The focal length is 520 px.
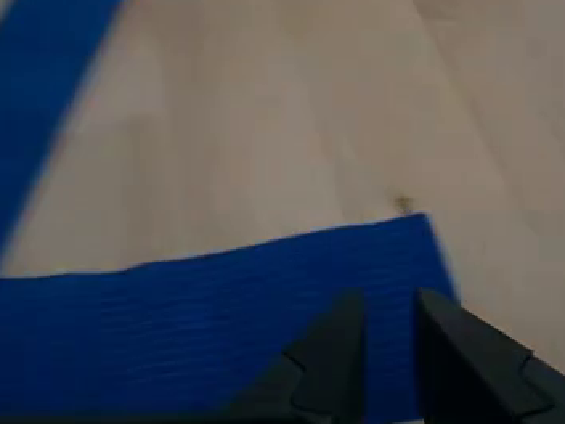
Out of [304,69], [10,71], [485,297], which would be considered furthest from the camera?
[10,71]

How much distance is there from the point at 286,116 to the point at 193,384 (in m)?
0.082

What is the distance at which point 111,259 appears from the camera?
0.151m

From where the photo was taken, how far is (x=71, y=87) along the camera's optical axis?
187 millimetres

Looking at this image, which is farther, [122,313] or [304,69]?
[304,69]

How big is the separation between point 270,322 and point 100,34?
0.129 metres

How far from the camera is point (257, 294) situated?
13.6 cm

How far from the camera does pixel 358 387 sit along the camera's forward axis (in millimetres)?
80

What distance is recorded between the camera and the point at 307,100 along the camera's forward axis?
0.534 feet

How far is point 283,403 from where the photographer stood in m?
0.060

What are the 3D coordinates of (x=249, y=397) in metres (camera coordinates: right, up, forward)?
(-0.004, -0.022, 0.063)

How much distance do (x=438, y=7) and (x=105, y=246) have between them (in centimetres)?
12.9

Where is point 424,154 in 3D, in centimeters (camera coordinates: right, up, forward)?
(4.0, 1.6, 14.5)

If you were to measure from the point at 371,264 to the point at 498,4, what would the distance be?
0.100m

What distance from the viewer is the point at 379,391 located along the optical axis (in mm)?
117

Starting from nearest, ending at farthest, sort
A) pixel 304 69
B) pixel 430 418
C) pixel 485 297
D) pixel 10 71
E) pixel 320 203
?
pixel 430 418 → pixel 485 297 → pixel 320 203 → pixel 304 69 → pixel 10 71

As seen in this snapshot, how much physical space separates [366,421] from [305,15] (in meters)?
0.132

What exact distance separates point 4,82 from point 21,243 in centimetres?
6.8

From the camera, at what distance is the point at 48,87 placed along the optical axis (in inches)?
7.45

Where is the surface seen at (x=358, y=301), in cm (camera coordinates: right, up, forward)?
(1.5, -1.7, 9.8)

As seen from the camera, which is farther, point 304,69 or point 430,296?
point 304,69

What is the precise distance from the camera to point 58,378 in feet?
0.446

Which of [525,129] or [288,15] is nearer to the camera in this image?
[525,129]
